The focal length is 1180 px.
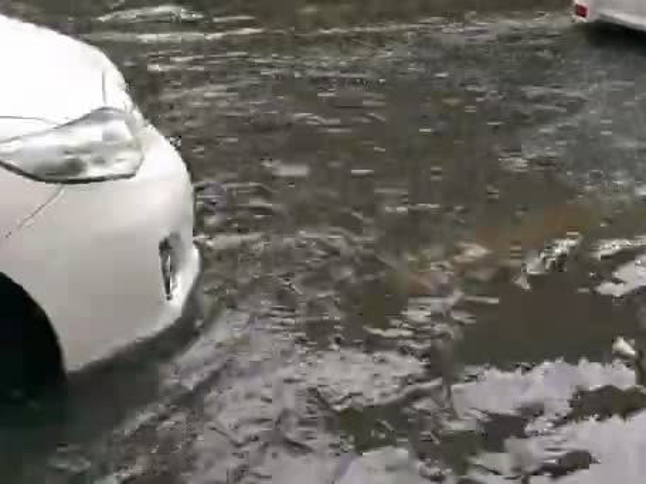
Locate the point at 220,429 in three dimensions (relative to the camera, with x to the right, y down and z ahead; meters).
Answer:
(-0.36, 0.67, 4.21)

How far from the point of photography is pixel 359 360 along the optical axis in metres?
4.65

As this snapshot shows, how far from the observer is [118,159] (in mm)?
4100

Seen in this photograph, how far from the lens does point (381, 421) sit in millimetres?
4261

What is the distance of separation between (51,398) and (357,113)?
377 cm

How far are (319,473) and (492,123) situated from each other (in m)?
3.83

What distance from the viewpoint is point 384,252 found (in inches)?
219

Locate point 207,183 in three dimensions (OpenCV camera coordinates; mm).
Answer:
(-629, -320, 6458)

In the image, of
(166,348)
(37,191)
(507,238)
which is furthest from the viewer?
(507,238)

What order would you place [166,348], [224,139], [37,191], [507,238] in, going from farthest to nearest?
[224,139], [507,238], [166,348], [37,191]

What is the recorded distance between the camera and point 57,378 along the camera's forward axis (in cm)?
404

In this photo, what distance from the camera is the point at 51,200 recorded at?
150 inches

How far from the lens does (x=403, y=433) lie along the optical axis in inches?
165

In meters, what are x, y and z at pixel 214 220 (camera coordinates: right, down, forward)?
(-0.54, -0.11, 5.96)

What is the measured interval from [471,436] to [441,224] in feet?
6.09

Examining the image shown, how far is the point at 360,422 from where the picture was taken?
14.0 feet

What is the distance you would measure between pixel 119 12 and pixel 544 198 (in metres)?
5.24

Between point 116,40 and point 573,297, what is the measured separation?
5274 mm

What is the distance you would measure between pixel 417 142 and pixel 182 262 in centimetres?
288

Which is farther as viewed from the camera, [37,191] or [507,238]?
[507,238]

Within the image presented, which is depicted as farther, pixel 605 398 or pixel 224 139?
pixel 224 139

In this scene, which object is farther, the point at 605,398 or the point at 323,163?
the point at 323,163

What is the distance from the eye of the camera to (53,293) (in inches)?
151
